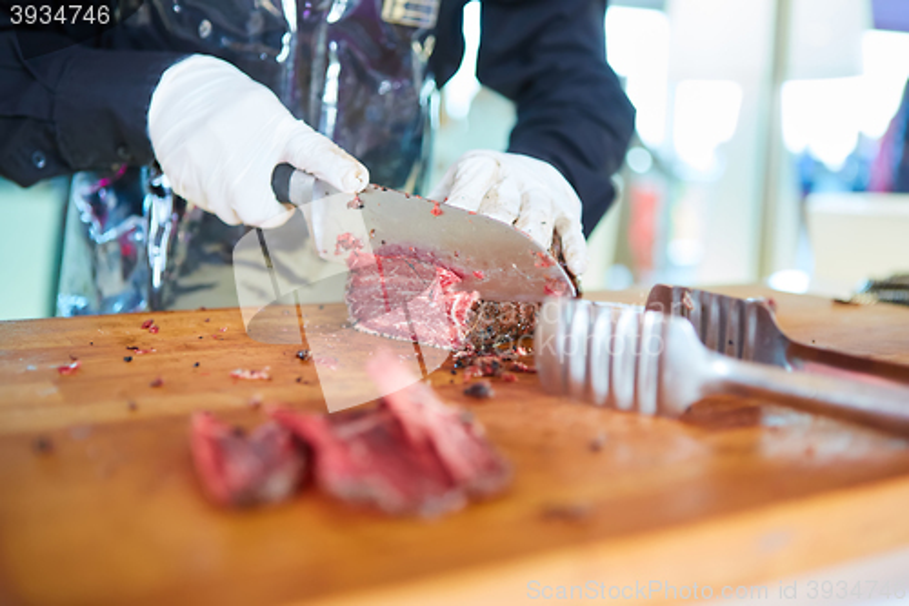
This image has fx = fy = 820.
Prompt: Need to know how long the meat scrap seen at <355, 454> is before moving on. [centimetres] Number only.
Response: 11.6

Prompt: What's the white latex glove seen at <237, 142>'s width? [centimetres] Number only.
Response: 8.9

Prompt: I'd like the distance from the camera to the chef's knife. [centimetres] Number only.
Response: 49.3

